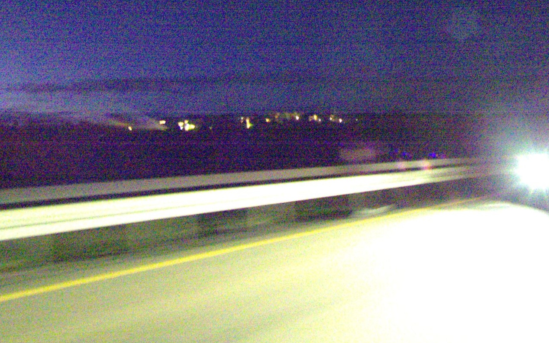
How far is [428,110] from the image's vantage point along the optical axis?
42465 millimetres

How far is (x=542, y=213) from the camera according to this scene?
326 inches

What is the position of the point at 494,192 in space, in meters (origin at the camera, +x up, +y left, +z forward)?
(-0.51, -5.66, 11.11)

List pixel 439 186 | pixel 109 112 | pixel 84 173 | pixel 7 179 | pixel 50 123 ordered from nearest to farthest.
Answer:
pixel 7 179 < pixel 84 173 < pixel 439 186 < pixel 50 123 < pixel 109 112

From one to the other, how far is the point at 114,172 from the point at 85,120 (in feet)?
208

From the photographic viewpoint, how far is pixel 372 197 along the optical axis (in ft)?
34.7

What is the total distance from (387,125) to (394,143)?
5532mm

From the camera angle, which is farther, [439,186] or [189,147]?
[189,147]

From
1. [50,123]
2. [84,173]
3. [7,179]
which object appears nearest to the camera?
[7,179]

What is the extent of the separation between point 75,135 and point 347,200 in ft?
207

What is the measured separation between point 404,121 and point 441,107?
4.66 meters

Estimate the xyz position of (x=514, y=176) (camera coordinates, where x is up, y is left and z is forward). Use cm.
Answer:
(-15, -771, 1383)

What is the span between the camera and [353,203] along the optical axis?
10.2 meters

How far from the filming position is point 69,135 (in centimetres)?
6299

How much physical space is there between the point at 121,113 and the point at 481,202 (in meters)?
68.9

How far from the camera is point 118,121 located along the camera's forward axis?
68.2 meters

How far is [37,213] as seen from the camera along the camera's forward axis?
8.31 meters

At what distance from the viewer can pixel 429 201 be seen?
33.4 feet

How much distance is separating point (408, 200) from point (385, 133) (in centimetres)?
3485

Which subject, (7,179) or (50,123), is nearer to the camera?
(7,179)

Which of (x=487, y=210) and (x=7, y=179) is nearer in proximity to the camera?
(x=487, y=210)

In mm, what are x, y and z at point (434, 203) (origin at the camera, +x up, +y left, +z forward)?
(-661, -3490, 9406)

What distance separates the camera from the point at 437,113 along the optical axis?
4712cm
